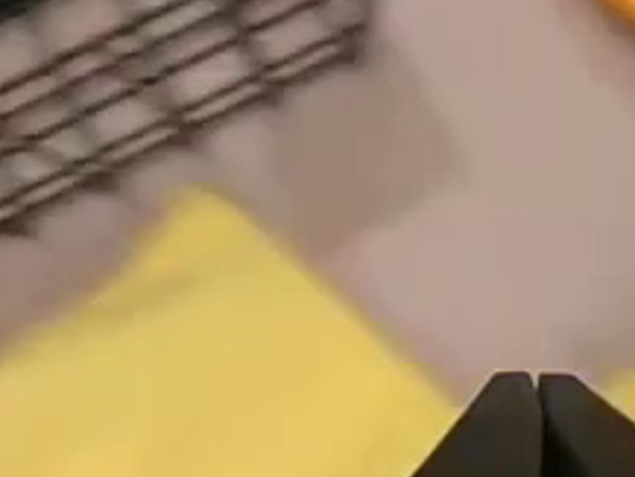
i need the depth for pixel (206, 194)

~25.8 cm

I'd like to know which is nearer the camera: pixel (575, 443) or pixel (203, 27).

pixel (575, 443)

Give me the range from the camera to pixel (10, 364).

~24.8 cm

